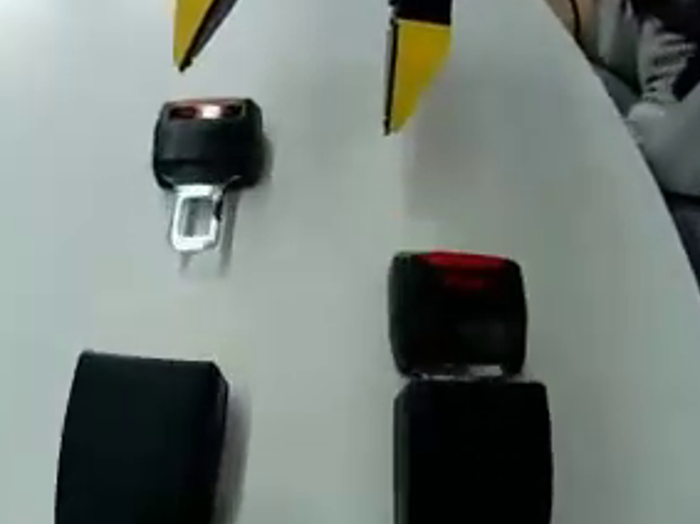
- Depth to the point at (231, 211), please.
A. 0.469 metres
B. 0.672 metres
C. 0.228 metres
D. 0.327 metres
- C
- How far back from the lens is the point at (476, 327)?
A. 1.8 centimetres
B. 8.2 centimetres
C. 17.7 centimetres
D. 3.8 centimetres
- C
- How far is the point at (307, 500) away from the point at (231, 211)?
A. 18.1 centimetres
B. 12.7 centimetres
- B
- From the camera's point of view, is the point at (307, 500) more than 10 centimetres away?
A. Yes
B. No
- A
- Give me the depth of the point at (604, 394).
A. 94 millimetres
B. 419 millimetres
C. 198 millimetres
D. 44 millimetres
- C
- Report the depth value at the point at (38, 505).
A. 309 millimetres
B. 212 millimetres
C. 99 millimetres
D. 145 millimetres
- D
